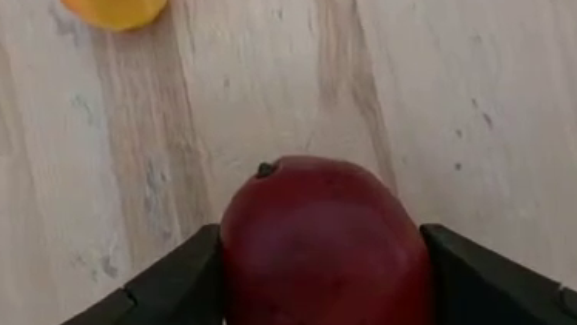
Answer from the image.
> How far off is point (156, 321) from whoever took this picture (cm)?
I'd say 6.3 cm.
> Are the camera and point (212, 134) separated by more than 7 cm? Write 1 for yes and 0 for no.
1
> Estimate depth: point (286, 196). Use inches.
Around 3.7 in.
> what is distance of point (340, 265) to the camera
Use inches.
The depth is 3.4 in.
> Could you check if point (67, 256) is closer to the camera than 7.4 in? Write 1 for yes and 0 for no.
1
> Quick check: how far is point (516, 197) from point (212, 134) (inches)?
~3.1 in
